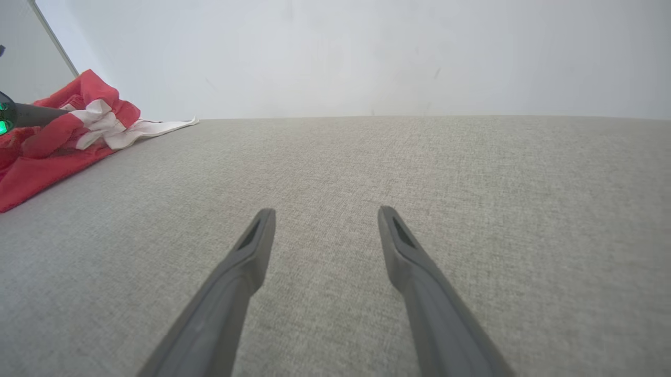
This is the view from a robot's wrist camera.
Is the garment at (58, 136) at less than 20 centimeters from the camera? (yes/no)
No.

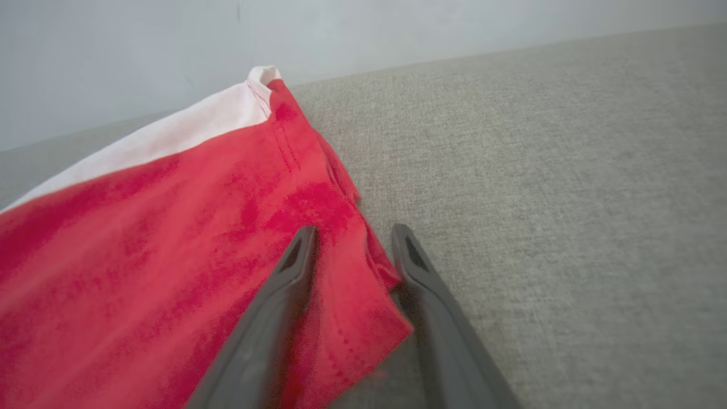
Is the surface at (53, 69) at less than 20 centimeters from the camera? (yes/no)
No.

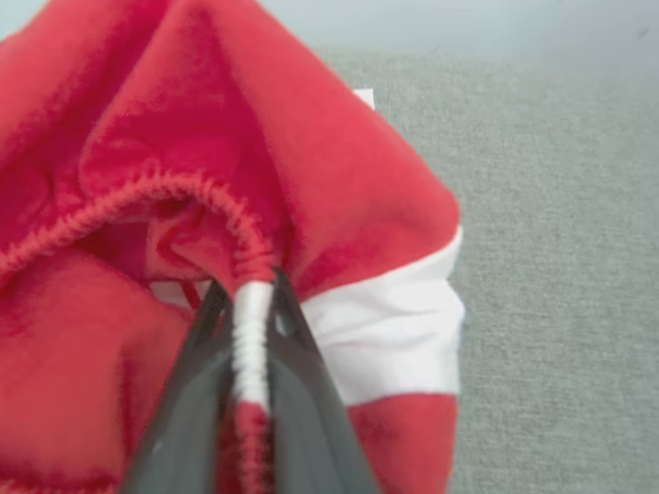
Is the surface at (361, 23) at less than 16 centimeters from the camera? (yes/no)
No.

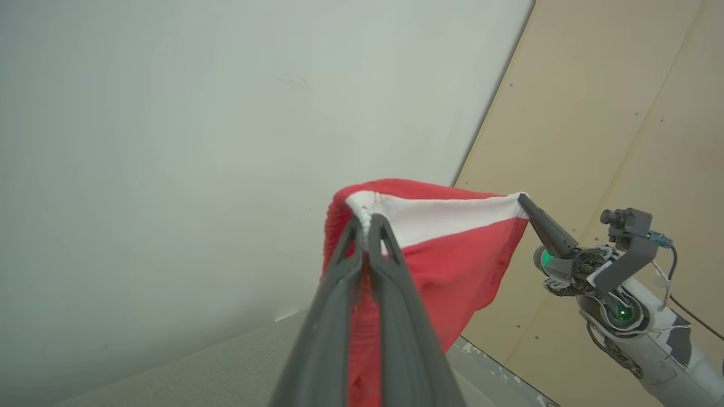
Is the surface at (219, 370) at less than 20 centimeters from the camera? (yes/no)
No.

